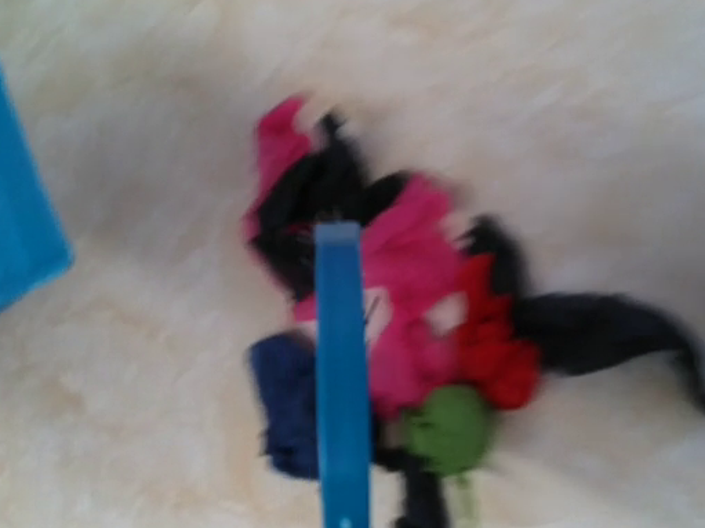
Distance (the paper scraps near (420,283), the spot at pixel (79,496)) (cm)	19.3
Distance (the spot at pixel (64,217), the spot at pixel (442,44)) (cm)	22.5
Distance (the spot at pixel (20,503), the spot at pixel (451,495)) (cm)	22.0
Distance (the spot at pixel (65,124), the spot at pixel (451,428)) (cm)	29.6
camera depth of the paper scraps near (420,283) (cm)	28.9
